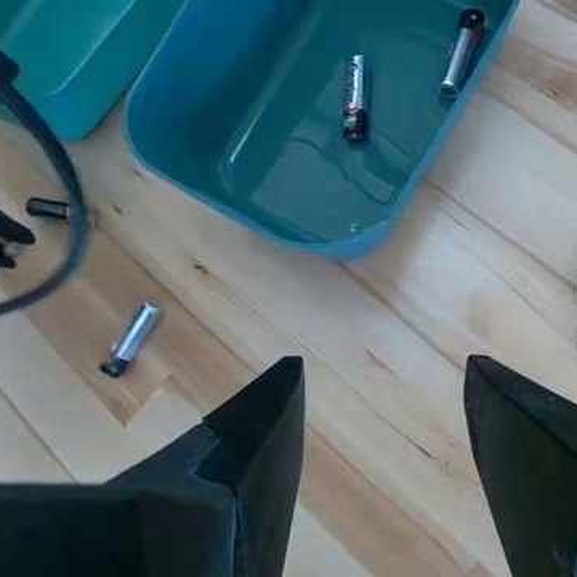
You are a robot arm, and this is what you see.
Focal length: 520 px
### Suppose a robot must pull the lighter teal bin near [95, 55], not push it, so it ends up further off-centre in the image. Which side of the lighter teal bin near [95, 55] should the gripper hold, left or right?
left

### Which edge of the silver-and-black battery near [127, 345], right or left as the camera sees it, should a person grab to hold it at the end nearest the gripper?
right

### If a curtain were drawn across the photo starting from the right edge, would the silver-and-black battery near [127, 345] be hidden before the centre is?
no

